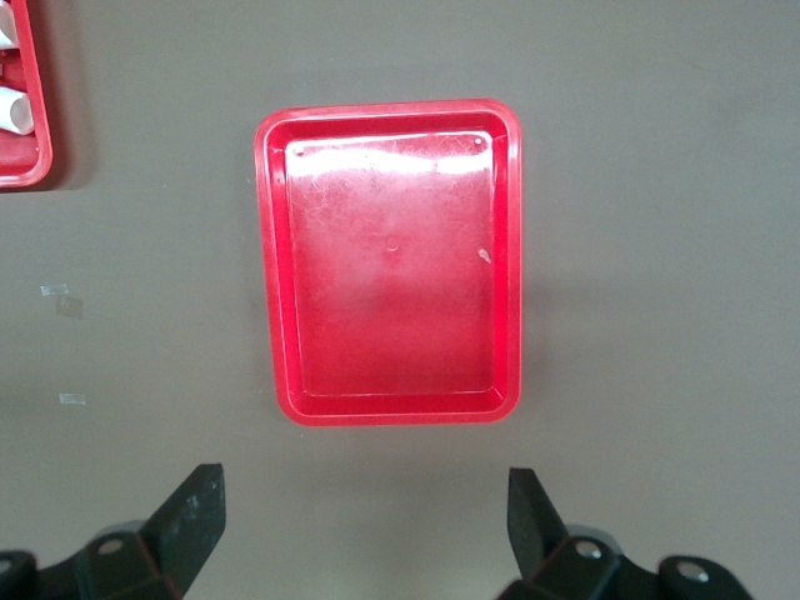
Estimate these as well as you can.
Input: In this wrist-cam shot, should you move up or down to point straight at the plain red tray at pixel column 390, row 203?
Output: Up.
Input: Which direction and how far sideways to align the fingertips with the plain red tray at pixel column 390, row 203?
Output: Right 1 millimetre.
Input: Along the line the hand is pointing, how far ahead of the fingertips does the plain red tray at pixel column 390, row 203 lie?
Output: 364 millimetres.
